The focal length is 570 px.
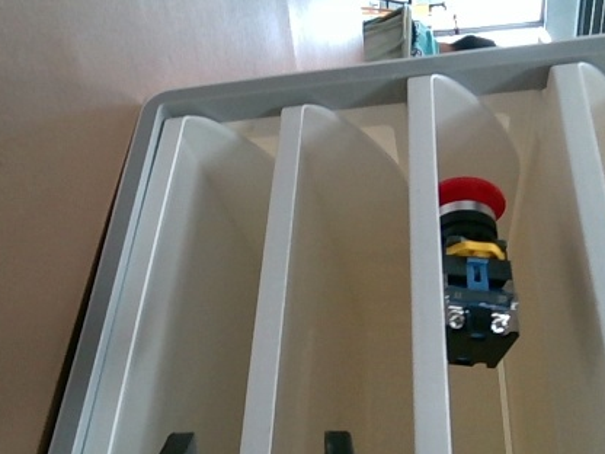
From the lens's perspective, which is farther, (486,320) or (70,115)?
(70,115)

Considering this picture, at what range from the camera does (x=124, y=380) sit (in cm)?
23.3

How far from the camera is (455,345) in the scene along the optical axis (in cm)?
22.3

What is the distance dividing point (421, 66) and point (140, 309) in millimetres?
178

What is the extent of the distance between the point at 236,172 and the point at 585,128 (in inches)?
7.16

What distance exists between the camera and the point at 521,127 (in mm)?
297

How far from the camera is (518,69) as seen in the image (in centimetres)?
27.4

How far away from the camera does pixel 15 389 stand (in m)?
0.21

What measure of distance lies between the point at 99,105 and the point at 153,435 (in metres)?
0.16

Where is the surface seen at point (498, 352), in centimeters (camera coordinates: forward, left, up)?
(22.5, -7.9, -5.1)

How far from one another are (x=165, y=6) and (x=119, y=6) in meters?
0.06

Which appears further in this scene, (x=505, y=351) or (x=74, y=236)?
(x=74, y=236)

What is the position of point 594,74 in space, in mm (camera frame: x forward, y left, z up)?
(266, -136, 71)

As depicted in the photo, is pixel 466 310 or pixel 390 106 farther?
pixel 390 106

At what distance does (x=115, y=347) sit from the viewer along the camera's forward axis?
0.24 m

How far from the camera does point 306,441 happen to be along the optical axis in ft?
0.85

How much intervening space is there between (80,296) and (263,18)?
0.39 metres

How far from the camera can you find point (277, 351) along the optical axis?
227 mm

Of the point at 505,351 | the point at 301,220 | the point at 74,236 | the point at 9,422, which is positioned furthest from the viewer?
the point at 301,220

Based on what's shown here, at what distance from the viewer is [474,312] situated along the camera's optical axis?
218mm

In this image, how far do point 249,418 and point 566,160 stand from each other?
0.17 metres

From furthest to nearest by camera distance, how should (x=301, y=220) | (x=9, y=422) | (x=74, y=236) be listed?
(x=301, y=220) > (x=74, y=236) > (x=9, y=422)

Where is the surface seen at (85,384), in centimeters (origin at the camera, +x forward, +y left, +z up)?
(22.8, 9.0, -6.5)
